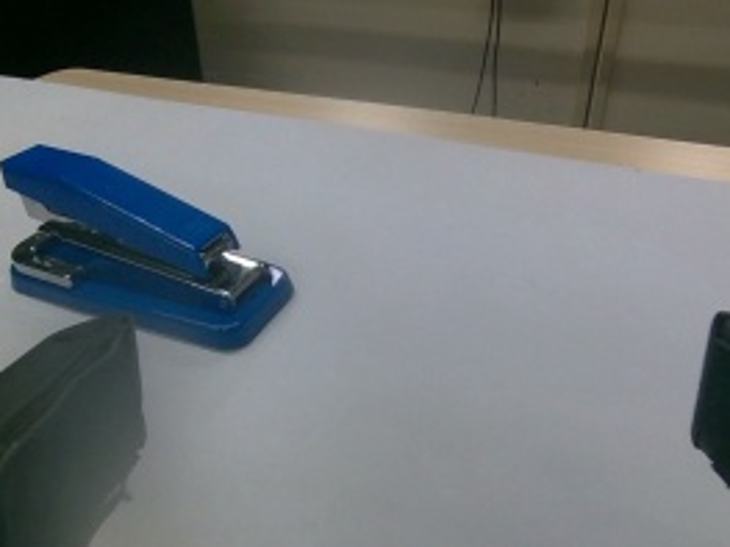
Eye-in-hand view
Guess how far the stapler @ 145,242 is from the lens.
About 0.244 m from the camera.
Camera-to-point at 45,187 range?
0.255 m or so.
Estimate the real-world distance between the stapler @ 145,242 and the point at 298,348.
0.075 m
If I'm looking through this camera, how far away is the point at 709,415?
Close to 0.090 m.
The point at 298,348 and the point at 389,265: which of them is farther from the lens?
The point at 389,265 is further away.
